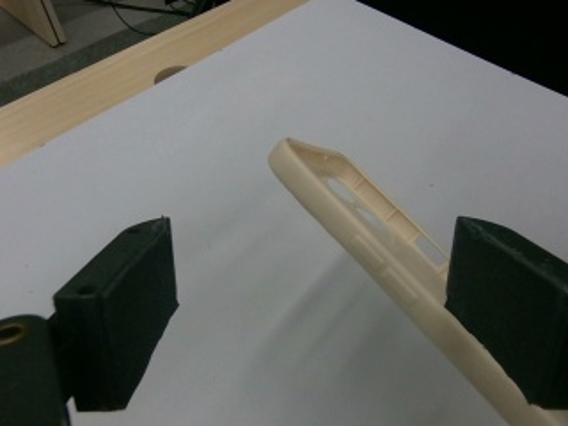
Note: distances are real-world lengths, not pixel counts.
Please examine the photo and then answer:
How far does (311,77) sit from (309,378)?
0.940 ft

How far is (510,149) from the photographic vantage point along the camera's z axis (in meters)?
0.346

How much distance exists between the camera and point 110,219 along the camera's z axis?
0.911 feet

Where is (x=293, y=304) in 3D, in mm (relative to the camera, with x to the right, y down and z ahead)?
(6, 59, 249)

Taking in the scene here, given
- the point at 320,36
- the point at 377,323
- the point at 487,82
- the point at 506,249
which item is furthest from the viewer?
the point at 320,36

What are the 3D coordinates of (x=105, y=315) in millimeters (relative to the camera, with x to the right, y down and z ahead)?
(-31, 18, 66)

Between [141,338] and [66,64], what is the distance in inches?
65.45

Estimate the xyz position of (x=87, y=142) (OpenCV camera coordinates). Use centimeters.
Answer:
(-16.4, -5.8, 31.9)

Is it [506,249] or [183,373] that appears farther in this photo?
[183,373]

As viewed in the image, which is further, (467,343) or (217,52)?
(217,52)

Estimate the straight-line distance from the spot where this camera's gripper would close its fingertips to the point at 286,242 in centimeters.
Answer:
16.3

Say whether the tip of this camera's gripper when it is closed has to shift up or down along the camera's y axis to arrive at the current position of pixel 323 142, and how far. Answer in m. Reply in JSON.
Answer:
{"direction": "up", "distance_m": 0.068}

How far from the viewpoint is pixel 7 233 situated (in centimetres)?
26.5

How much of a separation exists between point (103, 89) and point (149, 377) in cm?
30.0

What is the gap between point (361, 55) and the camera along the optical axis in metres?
0.416

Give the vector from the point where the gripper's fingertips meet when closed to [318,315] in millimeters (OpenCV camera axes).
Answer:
(13, 58, 133)

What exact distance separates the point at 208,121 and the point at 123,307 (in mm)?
291

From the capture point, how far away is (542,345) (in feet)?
0.231

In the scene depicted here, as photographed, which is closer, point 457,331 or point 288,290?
point 457,331

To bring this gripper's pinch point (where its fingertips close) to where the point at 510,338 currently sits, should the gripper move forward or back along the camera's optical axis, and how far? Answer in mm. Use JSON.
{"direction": "back", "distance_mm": 35}

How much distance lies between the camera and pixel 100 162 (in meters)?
0.308

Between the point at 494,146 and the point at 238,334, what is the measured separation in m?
0.280

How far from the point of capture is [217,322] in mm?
240

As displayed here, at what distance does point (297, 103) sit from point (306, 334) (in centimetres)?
21.8

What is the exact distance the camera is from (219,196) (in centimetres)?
29.5

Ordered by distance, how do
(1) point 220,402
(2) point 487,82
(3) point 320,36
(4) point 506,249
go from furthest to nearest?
(3) point 320,36, (2) point 487,82, (1) point 220,402, (4) point 506,249

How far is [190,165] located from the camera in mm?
311
